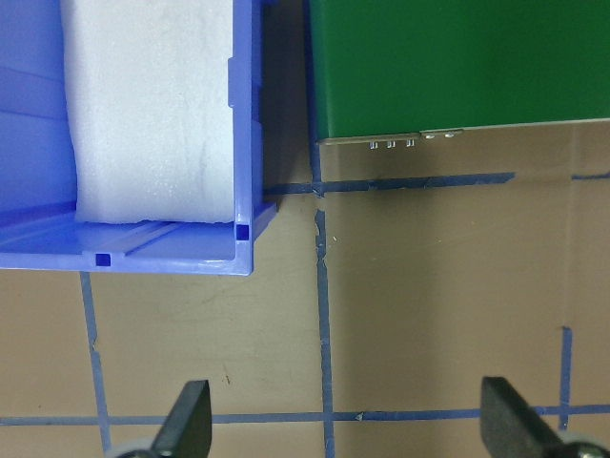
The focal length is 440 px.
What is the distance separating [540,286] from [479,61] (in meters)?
0.229

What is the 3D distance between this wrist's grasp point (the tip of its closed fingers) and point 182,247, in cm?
20.2

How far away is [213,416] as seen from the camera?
468 mm

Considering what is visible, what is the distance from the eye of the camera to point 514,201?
41.8 centimetres

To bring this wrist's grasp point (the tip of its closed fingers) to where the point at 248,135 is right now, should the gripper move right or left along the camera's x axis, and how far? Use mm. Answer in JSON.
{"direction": "left", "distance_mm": 50}

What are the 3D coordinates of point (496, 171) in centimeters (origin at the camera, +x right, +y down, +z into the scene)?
(17.7, -5.6, 41.5)

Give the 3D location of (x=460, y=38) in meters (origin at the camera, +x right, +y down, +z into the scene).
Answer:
(0.114, -0.143, 0.329)

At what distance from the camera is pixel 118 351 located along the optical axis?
46.1cm

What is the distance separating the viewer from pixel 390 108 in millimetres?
338

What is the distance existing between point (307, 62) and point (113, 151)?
192mm

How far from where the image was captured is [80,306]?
0.455m

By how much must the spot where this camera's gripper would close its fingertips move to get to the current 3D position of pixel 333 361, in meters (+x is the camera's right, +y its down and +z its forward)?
(0.014, 0.076, 0.292)

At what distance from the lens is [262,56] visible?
1.325ft

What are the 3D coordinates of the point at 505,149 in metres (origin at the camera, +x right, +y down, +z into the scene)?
(0.184, -0.076, 0.411)

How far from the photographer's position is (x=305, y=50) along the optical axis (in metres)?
0.404

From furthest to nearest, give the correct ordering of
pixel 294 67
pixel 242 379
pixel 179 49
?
pixel 242 379
pixel 294 67
pixel 179 49

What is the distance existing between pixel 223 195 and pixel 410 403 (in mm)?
284

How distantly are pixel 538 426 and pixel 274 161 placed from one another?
1.123 feet

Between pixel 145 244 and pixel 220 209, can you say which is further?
pixel 220 209

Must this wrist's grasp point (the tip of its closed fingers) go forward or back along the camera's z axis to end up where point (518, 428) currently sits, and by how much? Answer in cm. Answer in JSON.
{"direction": "back", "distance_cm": 4.3}

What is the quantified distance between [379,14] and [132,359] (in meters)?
0.401

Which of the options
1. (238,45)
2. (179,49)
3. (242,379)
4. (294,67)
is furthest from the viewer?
(242,379)

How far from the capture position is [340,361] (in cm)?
45.2

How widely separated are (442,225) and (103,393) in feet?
1.289

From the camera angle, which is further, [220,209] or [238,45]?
[220,209]

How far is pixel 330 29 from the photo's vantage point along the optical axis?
333 millimetres

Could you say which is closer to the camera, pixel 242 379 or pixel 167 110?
pixel 167 110
